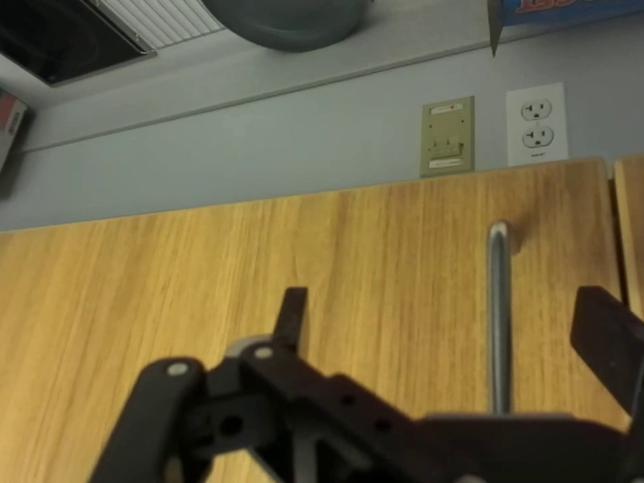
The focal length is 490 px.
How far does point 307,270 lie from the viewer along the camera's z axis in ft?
0.825

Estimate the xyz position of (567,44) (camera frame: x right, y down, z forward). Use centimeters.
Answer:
(32.2, -25.8, 63.3)

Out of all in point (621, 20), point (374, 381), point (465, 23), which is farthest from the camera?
point (465, 23)

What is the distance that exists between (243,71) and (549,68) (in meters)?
0.532

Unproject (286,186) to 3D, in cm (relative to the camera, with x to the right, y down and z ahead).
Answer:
(-5.5, -8.6, 77.6)

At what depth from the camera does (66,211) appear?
101.6 centimetres

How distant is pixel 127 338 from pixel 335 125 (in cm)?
55.7

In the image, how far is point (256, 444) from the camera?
0.117 metres

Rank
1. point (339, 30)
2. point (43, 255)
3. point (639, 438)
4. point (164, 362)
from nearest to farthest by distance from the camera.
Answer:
point (639, 438)
point (164, 362)
point (43, 255)
point (339, 30)

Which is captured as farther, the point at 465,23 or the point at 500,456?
the point at 465,23

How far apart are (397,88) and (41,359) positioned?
0.598m

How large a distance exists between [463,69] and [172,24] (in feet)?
1.695

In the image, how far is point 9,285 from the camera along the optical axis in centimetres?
35.6

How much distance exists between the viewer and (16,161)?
116.4cm

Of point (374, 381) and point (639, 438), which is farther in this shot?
point (374, 381)

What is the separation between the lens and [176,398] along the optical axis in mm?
100

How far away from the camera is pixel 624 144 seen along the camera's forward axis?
560 millimetres

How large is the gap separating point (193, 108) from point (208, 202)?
21.9cm

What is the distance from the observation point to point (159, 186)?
3.007ft

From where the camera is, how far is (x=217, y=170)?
0.862 meters

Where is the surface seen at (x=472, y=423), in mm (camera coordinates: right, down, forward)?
(29, 35, 93)

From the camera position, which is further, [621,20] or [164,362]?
[621,20]

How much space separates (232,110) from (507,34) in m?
0.477
